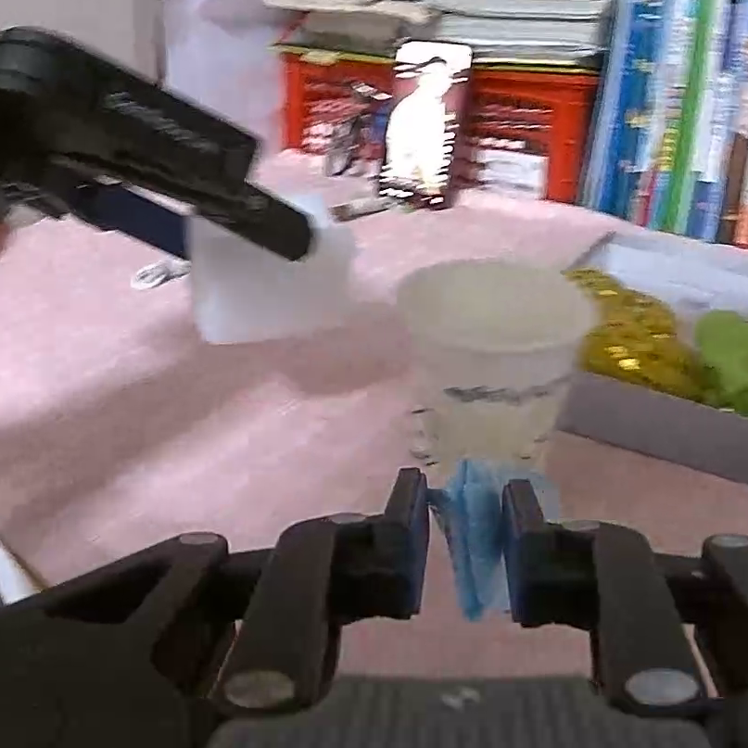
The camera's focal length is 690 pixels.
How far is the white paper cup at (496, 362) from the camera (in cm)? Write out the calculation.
Real size ≈ 5.6 cm
Edges: (413, 365), (576, 360)
Size in pixels = sqrt((576 - 413)^2 + (365 - 360)^2) = 163 px
Depth = focal length * real size / size in pixels = 690 * 5.6 / 163 = 23.7 cm
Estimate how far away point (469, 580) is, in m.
0.126
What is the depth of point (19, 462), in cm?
27.5
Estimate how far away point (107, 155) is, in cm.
16.9
